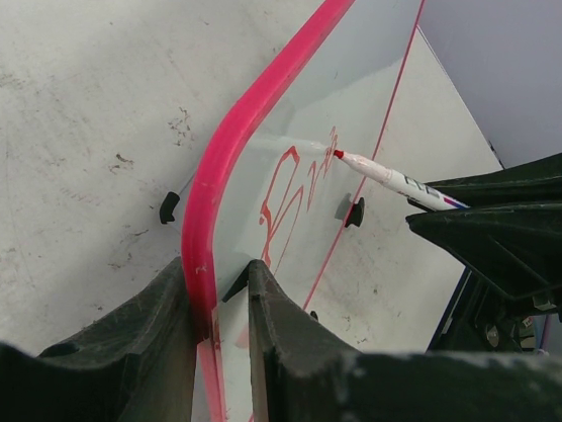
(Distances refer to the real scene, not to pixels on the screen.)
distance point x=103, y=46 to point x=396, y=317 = 398 mm
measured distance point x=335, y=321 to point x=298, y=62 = 344 mm
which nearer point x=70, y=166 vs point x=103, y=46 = point x=70, y=166
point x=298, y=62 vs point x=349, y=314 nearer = point x=298, y=62
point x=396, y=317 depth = 493 mm
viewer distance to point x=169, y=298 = 101 mm
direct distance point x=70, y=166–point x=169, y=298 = 240 mm
